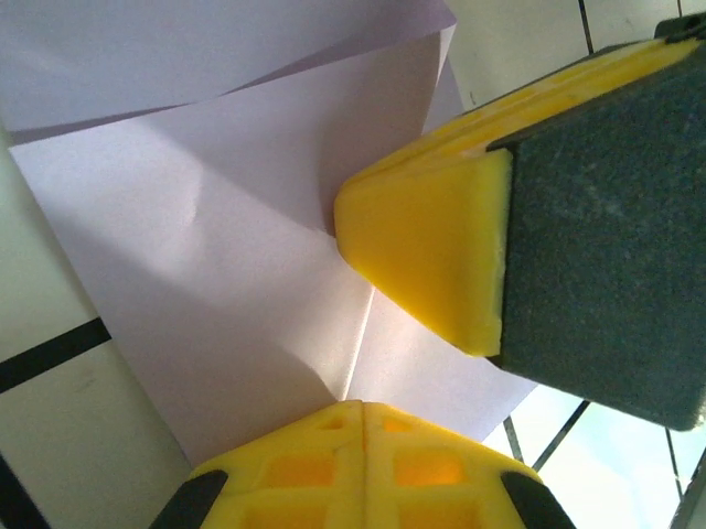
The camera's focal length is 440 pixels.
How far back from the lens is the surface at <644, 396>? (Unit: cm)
6.7 centimetres
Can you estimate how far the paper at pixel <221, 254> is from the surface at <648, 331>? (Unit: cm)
7.0 centimetres
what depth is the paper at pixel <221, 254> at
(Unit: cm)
7.9 centimetres
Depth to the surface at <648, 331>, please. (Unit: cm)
6.2 centimetres
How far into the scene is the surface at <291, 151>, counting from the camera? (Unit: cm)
8.8 centimetres
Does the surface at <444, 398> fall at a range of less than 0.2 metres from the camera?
yes
